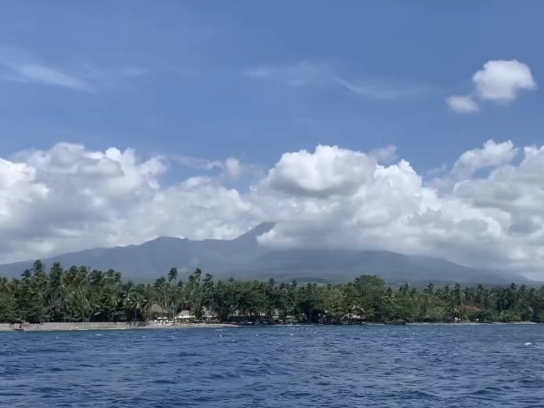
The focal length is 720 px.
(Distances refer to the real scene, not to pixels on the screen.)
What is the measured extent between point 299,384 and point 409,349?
3064 centimetres

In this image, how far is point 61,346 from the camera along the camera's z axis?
6649cm

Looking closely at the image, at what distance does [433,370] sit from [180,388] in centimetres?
1536

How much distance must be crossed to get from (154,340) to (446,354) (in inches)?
1490

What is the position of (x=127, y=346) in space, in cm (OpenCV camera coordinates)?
(-1304, 1289, 6550)

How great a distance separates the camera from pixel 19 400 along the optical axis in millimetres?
27340

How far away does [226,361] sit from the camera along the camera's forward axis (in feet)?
148

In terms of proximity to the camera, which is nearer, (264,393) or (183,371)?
(264,393)

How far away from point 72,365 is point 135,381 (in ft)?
38.2

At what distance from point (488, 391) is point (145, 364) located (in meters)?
21.6

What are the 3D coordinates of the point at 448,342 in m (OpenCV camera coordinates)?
(17.53, 13.85, 72.16)

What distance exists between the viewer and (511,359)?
1837 inches

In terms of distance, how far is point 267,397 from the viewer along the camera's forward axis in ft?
91.0

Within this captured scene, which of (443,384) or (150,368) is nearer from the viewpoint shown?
(443,384)

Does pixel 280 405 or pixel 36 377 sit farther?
pixel 36 377

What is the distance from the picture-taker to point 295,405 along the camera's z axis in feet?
84.3

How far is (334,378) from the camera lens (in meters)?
35.0

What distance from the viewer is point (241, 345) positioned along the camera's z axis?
6714 cm

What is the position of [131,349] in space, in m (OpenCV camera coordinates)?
(-11.80, 12.18, 60.75)

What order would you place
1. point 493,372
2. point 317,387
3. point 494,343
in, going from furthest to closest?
point 494,343 → point 493,372 → point 317,387

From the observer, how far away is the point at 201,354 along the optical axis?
52.8 m

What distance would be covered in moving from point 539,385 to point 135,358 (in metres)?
26.6

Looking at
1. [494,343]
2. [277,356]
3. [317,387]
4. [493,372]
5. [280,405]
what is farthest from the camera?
[494,343]
